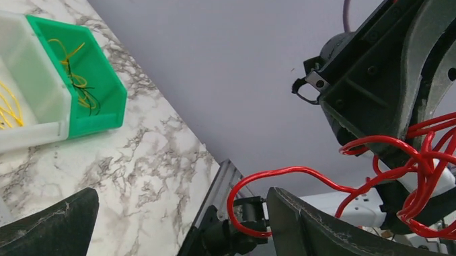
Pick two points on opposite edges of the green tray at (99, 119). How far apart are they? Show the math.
Real size ≈ 18.4 cm
Edges: (65, 24), (103, 130)
Apparent size = √((103 - 65)² + (130 - 24)²) = 113 px
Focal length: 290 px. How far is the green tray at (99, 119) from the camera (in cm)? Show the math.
Distance = focal length · real size / apparent size = 290 · 18.4 / 113 = 47.2 cm
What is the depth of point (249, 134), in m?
0.79
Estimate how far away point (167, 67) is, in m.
0.77
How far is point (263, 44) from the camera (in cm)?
67.8
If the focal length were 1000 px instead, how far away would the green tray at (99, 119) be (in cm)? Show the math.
Distance = focal length · real size / apparent size = 1000 · 18.4 / 113 = 162.8 cm
